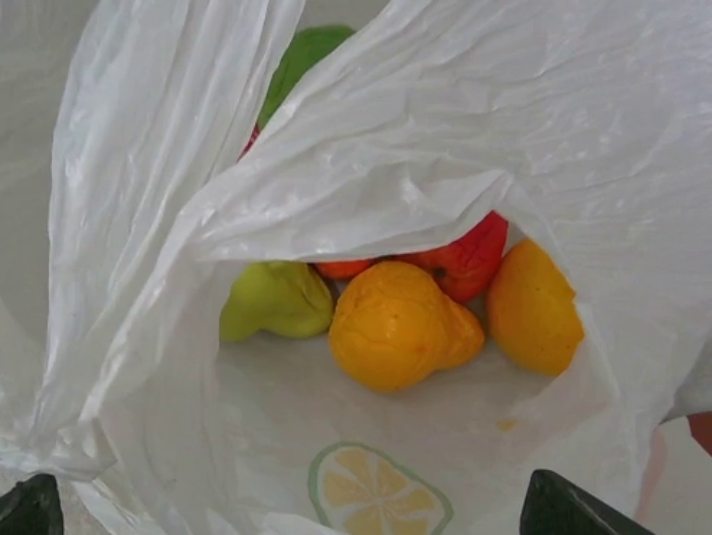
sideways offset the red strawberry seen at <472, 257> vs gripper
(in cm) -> Roughly 9.4 centimeters right.
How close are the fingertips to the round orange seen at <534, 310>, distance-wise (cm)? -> I estimate 22.4 centimeters.
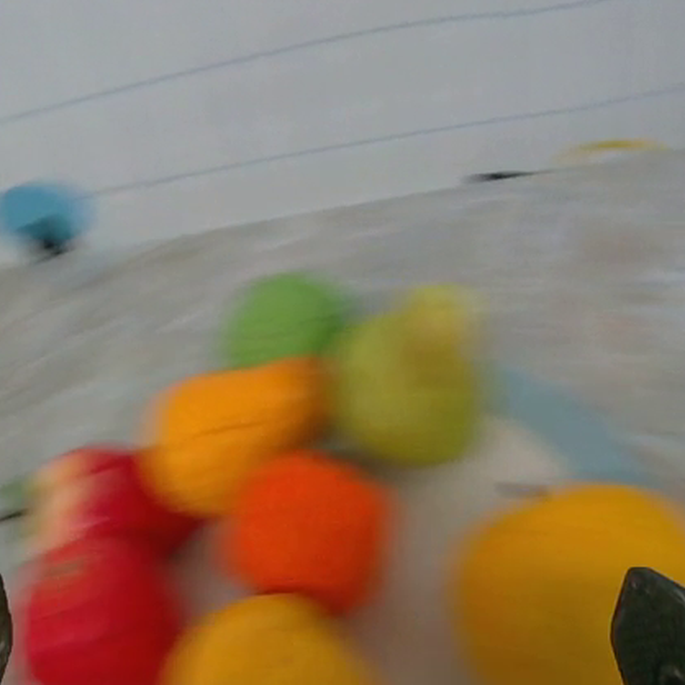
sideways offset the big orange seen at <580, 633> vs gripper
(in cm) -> Roughly 6.9 centimeters right.
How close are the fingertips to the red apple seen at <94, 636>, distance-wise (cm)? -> I estimate 13.9 centimeters.
